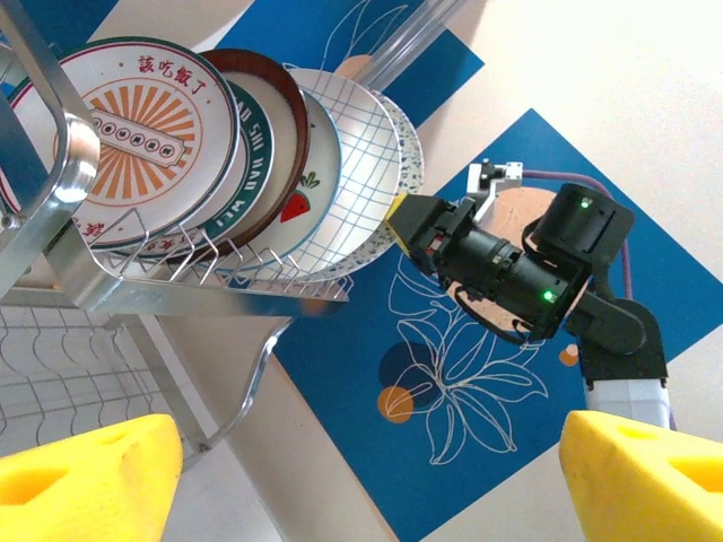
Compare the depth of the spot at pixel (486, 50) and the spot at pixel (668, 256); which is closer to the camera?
The spot at pixel (668, 256) is nearer the lens.
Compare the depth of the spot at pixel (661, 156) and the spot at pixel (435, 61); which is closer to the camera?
The spot at pixel (661, 156) is nearer the lens.
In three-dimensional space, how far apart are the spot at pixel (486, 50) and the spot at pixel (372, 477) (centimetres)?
Roughly 74.3 centimeters in a straight line.
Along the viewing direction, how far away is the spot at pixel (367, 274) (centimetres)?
I'd say 77.9 centimeters.
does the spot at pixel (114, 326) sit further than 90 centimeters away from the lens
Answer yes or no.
No
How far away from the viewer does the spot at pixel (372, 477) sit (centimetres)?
Looks like 74.3 centimeters.
